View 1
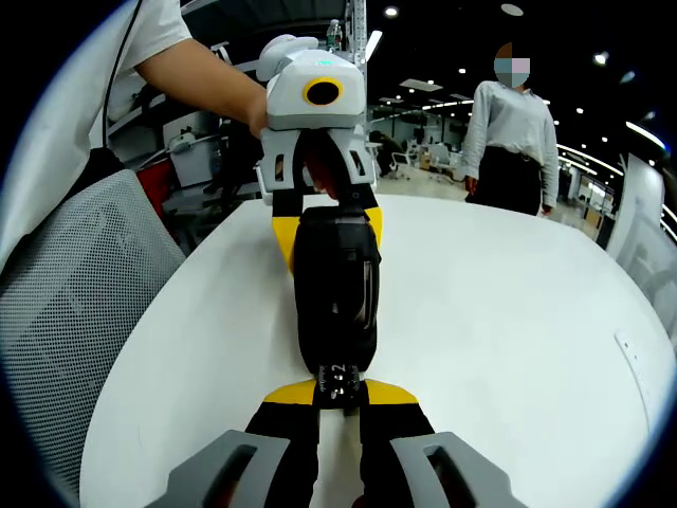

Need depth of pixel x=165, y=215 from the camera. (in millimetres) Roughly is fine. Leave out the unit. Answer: 1167
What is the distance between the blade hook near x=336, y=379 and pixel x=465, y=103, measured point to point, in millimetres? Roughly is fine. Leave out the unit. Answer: 6308
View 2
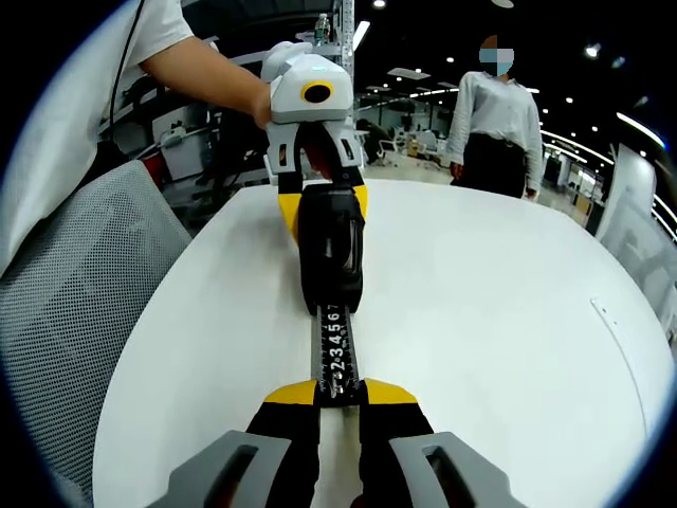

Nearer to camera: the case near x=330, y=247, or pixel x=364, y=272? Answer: case near x=330, y=247
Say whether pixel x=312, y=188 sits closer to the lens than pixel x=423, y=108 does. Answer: Yes
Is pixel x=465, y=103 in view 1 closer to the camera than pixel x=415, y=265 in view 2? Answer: No
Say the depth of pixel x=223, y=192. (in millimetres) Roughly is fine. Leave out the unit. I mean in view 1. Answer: 1016
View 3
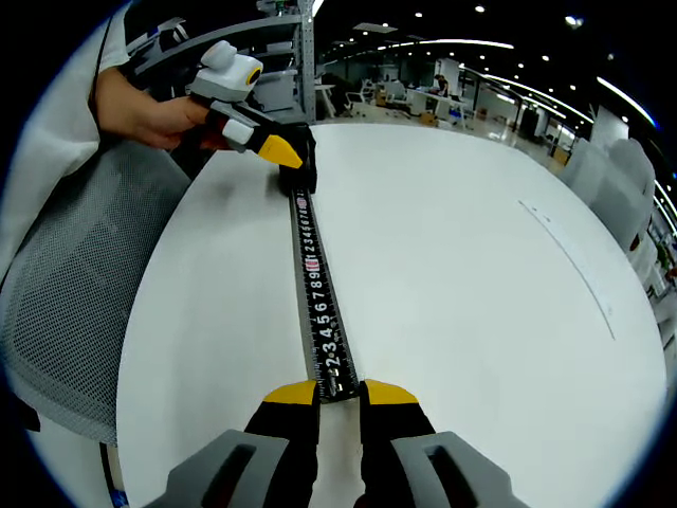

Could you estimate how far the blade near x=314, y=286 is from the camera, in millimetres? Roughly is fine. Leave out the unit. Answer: 163
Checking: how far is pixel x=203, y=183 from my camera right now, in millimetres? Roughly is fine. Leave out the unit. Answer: 329
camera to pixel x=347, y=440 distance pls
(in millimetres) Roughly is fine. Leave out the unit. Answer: 105
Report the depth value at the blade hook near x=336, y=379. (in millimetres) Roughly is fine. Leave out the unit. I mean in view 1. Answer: 114
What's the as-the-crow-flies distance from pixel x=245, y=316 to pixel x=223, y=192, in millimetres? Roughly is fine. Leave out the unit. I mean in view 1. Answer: 1085
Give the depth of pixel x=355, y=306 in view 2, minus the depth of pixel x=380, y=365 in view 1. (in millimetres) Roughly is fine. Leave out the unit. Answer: 31
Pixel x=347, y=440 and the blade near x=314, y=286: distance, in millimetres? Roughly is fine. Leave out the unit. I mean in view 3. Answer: 109
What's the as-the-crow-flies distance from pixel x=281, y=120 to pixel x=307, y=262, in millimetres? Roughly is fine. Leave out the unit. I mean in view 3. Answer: 1109
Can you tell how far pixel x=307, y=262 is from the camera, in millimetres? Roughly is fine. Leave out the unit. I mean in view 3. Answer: 179
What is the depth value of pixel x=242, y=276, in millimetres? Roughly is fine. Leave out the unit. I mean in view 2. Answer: 220
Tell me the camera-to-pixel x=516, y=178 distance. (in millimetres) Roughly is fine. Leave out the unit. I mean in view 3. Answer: 355
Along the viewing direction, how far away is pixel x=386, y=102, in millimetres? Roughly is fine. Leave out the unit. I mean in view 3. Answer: 3884
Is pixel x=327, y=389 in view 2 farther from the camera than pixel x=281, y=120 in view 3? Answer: No
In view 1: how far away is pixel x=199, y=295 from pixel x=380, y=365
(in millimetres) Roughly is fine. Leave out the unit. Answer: 189
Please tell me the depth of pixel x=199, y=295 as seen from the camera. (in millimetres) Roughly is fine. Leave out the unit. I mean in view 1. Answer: 201
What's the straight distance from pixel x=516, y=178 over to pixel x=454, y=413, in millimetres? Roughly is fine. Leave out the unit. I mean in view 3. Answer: 495
